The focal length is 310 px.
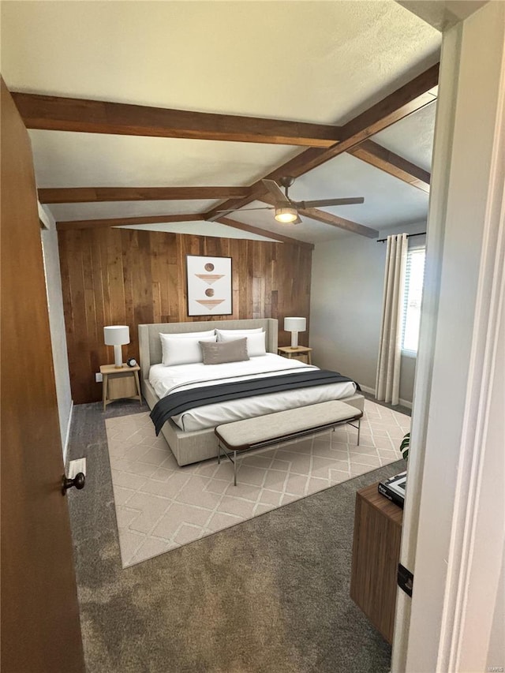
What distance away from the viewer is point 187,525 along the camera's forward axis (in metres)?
2.07

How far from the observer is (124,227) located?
4.22 m

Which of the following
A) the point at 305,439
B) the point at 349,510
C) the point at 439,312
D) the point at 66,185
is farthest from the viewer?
the point at 305,439

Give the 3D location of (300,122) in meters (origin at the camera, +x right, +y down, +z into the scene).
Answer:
(0.31, -1.38, 2.02)

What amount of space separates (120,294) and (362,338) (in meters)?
3.64

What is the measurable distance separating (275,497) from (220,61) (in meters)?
2.62

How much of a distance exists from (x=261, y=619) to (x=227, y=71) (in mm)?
2548

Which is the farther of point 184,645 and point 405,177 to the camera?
point 405,177

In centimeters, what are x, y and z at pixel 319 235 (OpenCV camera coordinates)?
(111, -166, 513)

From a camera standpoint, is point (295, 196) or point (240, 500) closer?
point (240, 500)

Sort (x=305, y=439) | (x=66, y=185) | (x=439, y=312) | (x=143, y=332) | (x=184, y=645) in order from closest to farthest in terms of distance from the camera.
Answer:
(x=439, y=312) → (x=184, y=645) → (x=66, y=185) → (x=305, y=439) → (x=143, y=332)

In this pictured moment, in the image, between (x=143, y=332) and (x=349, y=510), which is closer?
(x=349, y=510)

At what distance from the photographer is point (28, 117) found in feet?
4.81

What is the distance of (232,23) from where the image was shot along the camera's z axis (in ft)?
3.72

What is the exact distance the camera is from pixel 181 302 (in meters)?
4.71

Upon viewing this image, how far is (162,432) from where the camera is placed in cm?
318

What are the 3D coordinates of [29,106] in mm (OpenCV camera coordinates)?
(-1044, -1080, 1463)

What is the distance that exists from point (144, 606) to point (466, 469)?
169cm

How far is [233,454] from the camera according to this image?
2867 millimetres

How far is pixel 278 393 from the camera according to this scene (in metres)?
3.18

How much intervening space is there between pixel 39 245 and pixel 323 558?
2110 mm

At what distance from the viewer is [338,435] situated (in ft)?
11.1

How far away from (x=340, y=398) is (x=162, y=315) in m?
2.75
